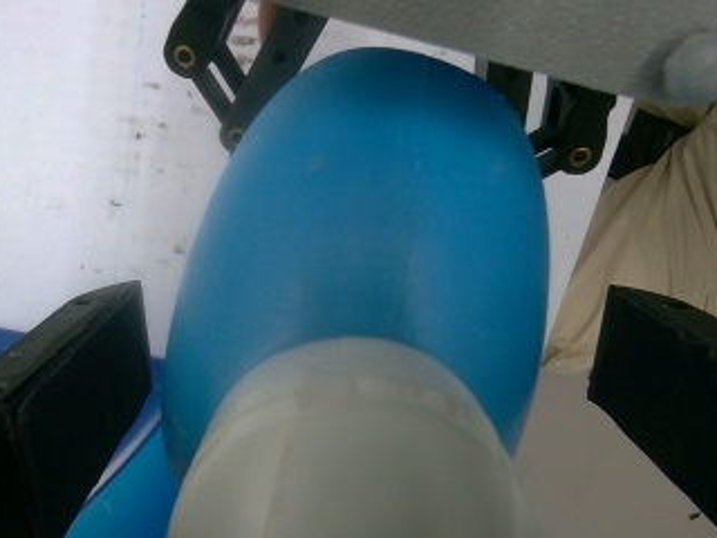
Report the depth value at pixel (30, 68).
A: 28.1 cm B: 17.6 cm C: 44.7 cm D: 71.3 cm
A: 28.1 cm

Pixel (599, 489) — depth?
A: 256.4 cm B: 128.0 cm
B: 128.0 cm

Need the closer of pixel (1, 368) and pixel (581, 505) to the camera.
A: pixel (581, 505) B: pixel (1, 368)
B: pixel (1, 368)

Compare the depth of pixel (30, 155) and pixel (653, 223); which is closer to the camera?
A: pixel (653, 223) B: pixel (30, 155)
B: pixel (30, 155)

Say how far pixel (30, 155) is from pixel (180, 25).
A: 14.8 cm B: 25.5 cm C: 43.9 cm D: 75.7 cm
B: 25.5 cm

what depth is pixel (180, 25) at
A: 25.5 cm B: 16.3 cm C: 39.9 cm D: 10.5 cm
D: 10.5 cm

